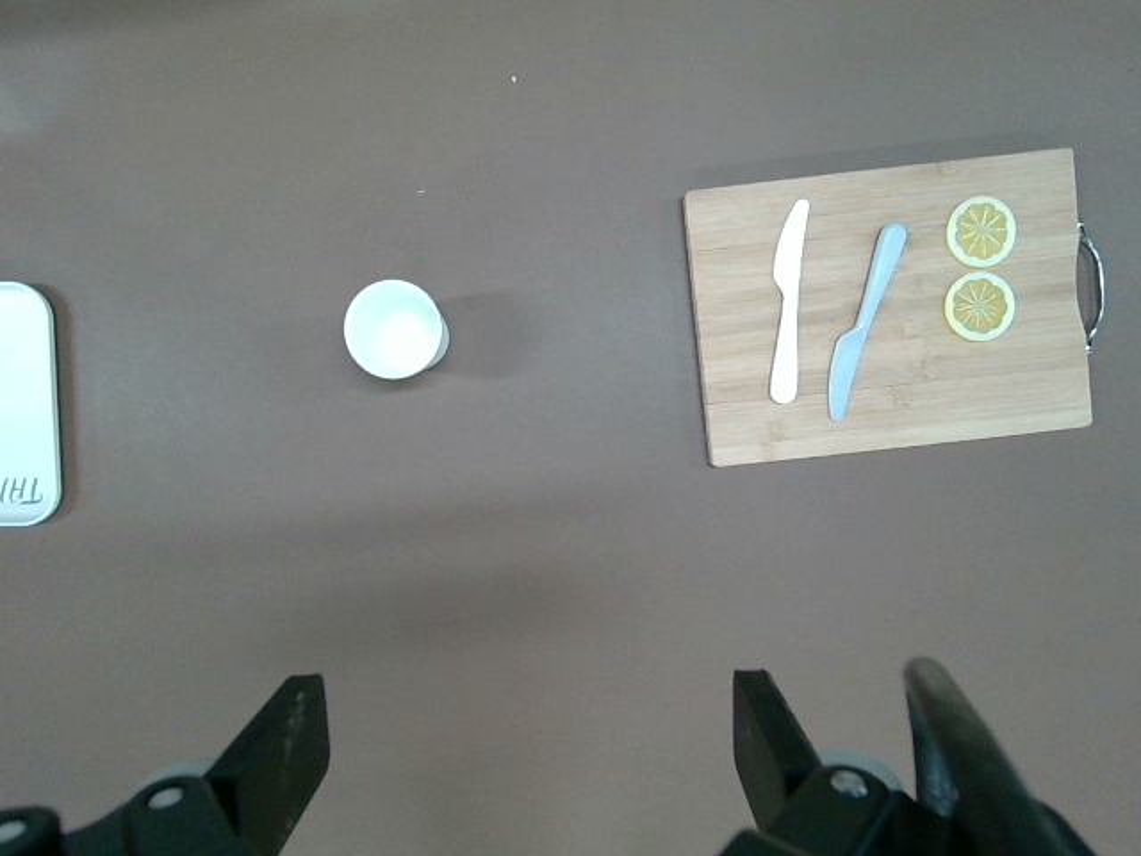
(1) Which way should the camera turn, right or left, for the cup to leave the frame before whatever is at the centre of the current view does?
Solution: right
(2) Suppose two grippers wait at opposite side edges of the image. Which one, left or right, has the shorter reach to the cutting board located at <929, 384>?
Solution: right
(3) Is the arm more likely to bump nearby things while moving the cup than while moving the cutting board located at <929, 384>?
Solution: no
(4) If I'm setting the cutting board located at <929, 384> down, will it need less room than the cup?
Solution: no
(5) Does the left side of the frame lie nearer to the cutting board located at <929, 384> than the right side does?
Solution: no
